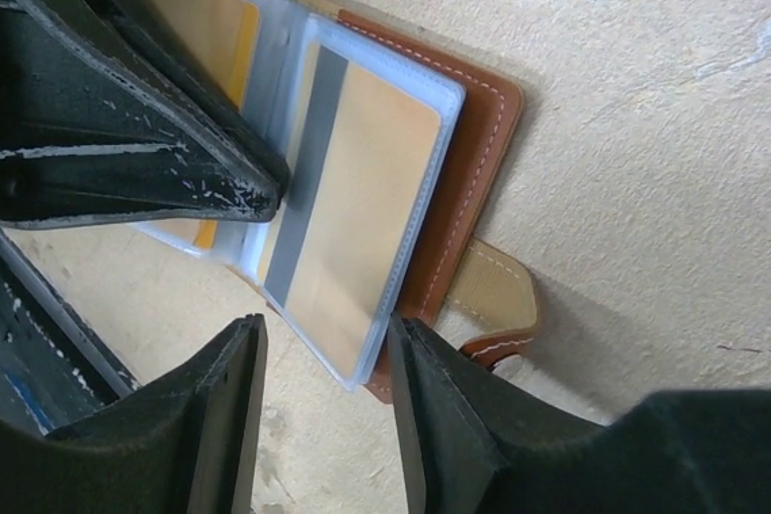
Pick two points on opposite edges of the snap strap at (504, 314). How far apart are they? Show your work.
Actual span ≈ 2.5 cm
Endpoints: (450, 287), (537, 331)
Apparent span = sqrt((537 - 450)^2 + (331 - 287)^2) = 97 px
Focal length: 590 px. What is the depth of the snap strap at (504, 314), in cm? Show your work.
Depth = focal length * actual span / apparent span = 590 * 2.5 / 97 = 15.2 cm
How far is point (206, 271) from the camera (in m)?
0.23
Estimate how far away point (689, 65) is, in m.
0.12
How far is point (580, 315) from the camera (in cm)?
14.0
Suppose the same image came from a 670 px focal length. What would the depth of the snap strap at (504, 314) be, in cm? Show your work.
Depth = focal length * actual span / apparent span = 670 * 2.5 / 97 = 17.3 cm
